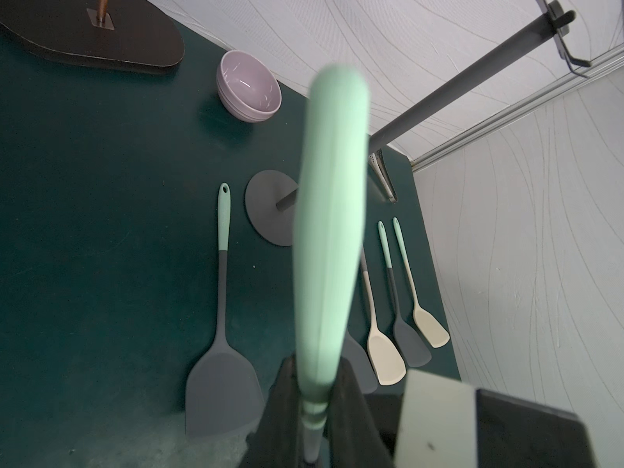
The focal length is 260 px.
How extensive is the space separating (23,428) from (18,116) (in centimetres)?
29.4

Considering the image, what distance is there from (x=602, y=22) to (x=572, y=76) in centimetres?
12.3

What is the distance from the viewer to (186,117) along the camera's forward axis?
0.416 m

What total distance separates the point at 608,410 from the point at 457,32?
0.781m

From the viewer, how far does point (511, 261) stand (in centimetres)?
69.0

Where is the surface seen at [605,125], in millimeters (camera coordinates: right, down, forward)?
(677, -233, 583)

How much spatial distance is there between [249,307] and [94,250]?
19.8 cm

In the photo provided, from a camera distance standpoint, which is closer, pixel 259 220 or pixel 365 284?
pixel 259 220

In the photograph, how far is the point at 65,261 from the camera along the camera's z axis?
11.16 inches

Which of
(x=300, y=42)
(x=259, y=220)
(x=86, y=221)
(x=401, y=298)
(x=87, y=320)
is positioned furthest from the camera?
(x=401, y=298)

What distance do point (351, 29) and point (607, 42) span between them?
1.885ft

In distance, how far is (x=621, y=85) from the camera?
1.876ft

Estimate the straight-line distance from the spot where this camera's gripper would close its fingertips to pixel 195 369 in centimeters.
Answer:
29.3

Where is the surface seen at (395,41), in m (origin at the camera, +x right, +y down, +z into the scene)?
(0.174, -0.376, 0.534)

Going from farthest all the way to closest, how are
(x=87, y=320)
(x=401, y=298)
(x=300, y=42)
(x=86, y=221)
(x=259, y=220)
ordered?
(x=401, y=298), (x=300, y=42), (x=259, y=220), (x=86, y=221), (x=87, y=320)

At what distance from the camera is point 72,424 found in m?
0.256

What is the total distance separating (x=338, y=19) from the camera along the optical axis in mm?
489

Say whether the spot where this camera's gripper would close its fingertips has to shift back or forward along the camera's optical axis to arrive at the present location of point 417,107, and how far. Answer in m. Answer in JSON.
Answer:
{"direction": "forward", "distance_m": 0.179}

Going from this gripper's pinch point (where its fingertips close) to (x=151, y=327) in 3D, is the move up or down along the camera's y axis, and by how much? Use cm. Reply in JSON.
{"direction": "down", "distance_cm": 5.5}

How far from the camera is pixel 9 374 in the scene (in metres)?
0.241

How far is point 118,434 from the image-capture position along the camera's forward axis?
274 mm

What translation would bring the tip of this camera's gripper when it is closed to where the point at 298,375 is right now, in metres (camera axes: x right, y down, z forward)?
(-0.006, -0.009, -0.019)

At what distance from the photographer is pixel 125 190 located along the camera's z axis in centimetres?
33.6

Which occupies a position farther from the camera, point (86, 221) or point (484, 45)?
point (484, 45)

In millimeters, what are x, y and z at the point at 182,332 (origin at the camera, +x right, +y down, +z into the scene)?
(-161, 114, 333)

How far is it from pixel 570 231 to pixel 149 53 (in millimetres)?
911

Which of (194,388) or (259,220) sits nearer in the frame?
(194,388)
